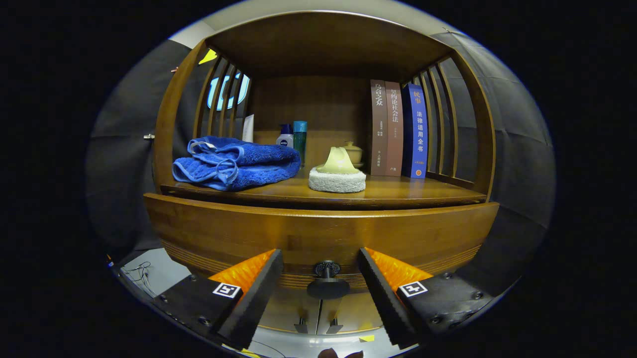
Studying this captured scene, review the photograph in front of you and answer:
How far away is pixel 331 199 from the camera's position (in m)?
0.162

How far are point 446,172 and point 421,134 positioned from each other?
0.111m

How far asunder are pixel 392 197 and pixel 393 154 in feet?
0.656

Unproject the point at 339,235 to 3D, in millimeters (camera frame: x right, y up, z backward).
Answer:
(14, -48, -130)

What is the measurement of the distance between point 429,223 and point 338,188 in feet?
0.354

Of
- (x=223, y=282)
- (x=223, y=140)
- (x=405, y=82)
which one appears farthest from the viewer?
(x=405, y=82)

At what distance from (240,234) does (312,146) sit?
0.400m

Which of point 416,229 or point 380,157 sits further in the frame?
point 380,157

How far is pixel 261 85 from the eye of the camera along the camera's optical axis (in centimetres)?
42.6

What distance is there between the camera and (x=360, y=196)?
17.4cm

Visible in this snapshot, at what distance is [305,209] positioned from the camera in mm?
162

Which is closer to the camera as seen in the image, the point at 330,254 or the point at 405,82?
the point at 330,254

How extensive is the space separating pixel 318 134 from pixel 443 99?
376 millimetres

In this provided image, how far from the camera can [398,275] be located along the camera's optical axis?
0.086 metres

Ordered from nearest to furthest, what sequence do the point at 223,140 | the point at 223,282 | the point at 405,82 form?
1. the point at 223,282
2. the point at 223,140
3. the point at 405,82

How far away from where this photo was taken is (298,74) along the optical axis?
1.369 feet

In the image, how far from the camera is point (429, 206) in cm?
16.1

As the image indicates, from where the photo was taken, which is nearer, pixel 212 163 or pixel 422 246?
pixel 422 246

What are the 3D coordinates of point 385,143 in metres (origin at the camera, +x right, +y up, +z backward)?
(0.136, 0.104, -0.324)

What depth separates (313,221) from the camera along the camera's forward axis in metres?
0.127

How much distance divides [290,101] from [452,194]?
1.664ft

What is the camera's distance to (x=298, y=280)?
0.450ft

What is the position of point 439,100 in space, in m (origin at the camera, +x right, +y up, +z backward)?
(0.281, 0.235, -0.258)
